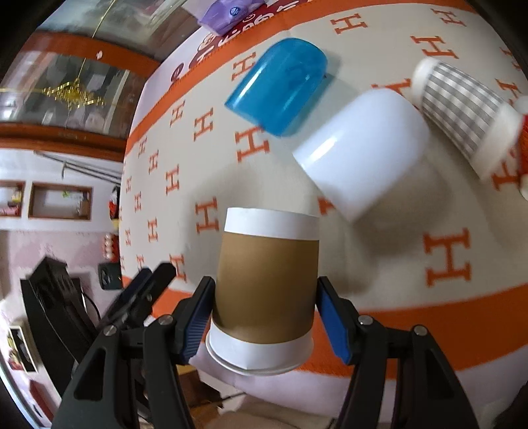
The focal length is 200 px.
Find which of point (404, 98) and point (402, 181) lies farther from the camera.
Point (402, 181).
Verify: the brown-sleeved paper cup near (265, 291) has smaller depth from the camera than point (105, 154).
Yes.
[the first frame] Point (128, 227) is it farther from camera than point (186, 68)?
Yes.
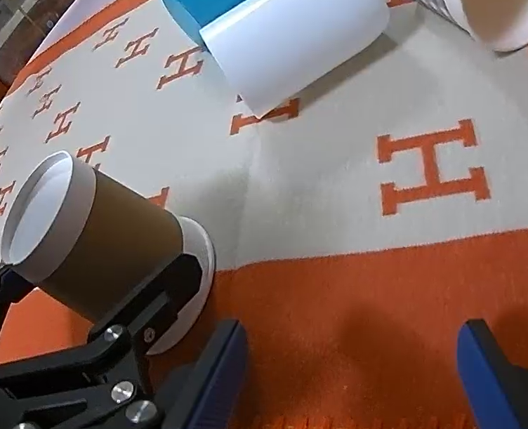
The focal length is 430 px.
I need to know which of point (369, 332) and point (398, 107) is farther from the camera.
Point (398, 107).
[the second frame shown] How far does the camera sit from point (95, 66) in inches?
Around 17.6 inches.
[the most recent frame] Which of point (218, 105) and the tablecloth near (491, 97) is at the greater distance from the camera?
Point (218, 105).
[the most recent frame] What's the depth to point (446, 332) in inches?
Around 5.3 inches.
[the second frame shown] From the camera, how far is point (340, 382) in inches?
Around 5.8 inches.
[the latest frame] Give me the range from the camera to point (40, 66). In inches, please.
Around 24.6 inches.
